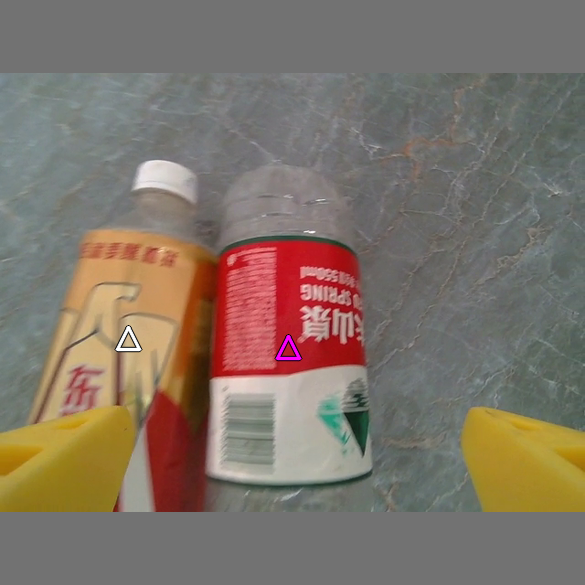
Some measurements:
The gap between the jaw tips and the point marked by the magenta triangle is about 3.9 cm.
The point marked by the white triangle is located 7.8 cm from the end effector's fingertips.
